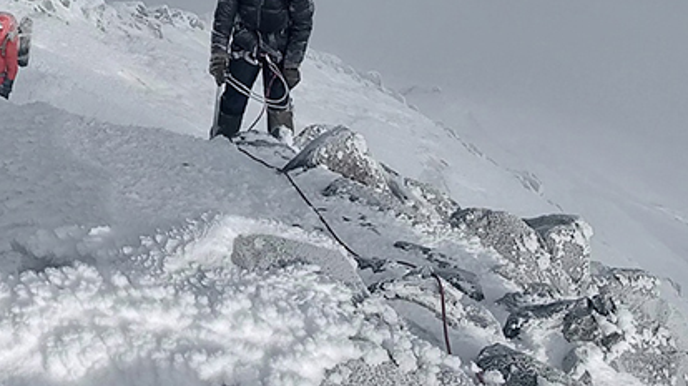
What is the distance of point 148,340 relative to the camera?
4.71m

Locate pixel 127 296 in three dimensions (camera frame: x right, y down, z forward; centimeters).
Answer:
(-116, 55, 484)

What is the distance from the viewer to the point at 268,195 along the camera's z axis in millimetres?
7604

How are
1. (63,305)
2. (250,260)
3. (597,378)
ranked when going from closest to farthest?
(63,305) < (250,260) < (597,378)

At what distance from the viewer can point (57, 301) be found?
471 cm

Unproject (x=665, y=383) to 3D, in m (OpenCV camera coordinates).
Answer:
(2.79, 1.63, 8.16)

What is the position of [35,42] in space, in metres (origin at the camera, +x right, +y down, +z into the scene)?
(-7.40, -3.60, 21.06)

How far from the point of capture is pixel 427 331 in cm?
648

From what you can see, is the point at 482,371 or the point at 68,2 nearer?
the point at 482,371

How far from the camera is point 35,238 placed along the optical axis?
5587 millimetres

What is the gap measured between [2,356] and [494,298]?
459 centimetres

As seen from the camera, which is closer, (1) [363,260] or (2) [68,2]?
(1) [363,260]

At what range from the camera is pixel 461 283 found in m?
7.91

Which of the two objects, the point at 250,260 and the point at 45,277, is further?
the point at 250,260

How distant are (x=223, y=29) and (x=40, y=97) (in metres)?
7.27

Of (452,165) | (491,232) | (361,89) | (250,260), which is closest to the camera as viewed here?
(250,260)

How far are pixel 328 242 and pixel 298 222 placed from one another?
0.29 metres

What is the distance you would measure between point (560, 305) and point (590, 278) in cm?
239

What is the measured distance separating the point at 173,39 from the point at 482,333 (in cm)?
2369

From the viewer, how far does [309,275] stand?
5.74 meters

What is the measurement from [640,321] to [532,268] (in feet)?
4.30

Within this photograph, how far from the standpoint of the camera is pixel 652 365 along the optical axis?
8.13 meters

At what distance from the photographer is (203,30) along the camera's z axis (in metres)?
33.5
